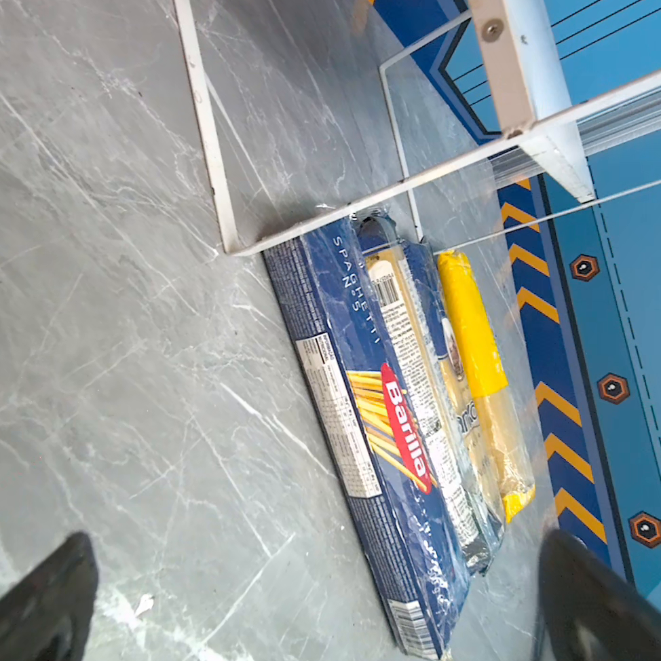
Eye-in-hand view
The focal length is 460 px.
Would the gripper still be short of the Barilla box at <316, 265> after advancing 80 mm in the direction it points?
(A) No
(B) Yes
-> B
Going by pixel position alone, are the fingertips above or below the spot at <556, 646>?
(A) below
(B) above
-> B
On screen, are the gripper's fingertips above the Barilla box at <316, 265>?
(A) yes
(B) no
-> B
